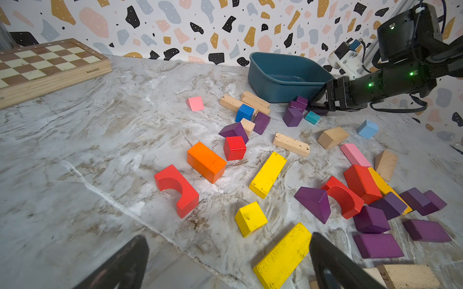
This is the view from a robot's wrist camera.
**Question:** If the yellow bar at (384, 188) gets towed away from the middle of the image, which side goes first, right or left?
**Answer:** right

**Question:** Tap the long yellow block at (275, 267) on its right side, camera view. Does the long yellow block at (275, 267) end up closer or farther, relative to the yellow bar?
**Answer:** farther

**Question:** Would a stick that only spans the distance from the camera to the yellow bar be long enough to touch the long yellow block at (275, 267) from the camera?
**Answer:** yes

**Question:** For which would a laser rangefinder at the camera measure a longer light flight time: the natural-wood block at (333, 136) or the long yellow block at (275, 267)?
**Answer:** the natural-wood block

